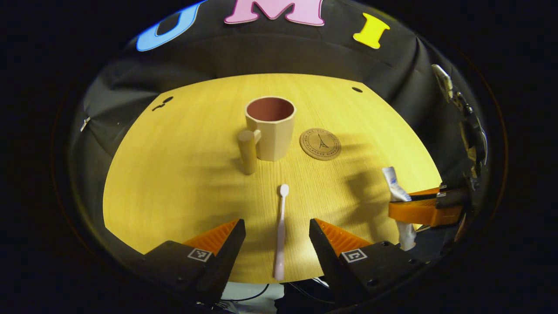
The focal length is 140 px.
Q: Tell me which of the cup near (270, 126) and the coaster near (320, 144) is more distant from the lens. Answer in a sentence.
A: In this photo, of the cup near (270, 126) and the coaster near (320, 144), the more distant one is the coaster.
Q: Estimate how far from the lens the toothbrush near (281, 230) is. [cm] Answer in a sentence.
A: The distance from the camera to the toothbrush near (281, 230) is 18.0 cm.
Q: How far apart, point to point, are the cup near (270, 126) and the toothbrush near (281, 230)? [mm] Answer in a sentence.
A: The cup near (270, 126) and the toothbrush near (281, 230) sit about 166 mm from each other.
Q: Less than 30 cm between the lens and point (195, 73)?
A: no
